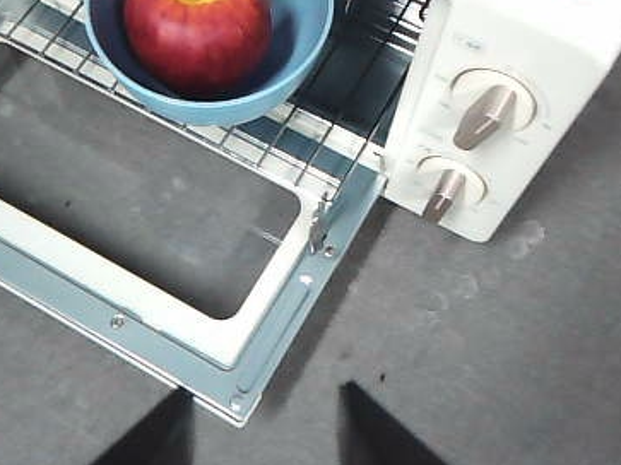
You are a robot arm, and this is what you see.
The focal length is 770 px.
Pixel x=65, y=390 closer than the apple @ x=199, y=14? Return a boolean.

false

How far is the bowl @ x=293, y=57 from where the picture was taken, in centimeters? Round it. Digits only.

39

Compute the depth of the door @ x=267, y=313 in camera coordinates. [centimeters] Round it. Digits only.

41

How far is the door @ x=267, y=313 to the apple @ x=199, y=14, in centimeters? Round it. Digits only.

16

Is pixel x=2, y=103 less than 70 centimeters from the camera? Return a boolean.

true

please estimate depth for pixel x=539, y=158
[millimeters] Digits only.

350

